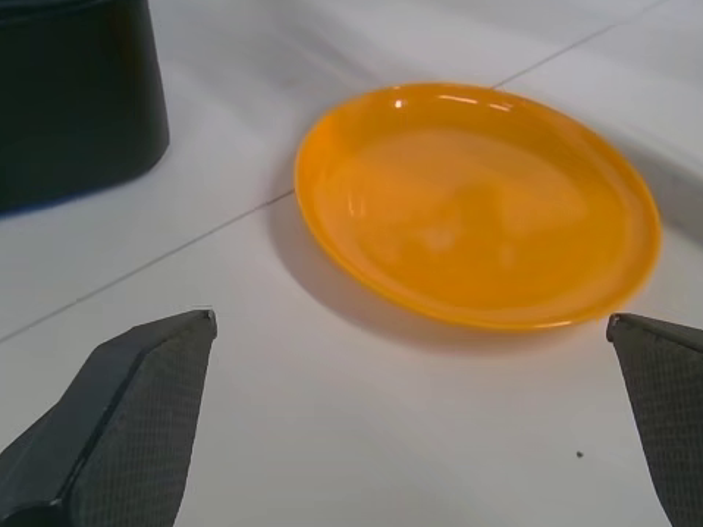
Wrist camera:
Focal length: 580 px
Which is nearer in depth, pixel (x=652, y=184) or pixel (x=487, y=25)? Pixel (x=652, y=184).
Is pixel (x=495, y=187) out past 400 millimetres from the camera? No.
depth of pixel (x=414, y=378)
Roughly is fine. 247 millimetres.
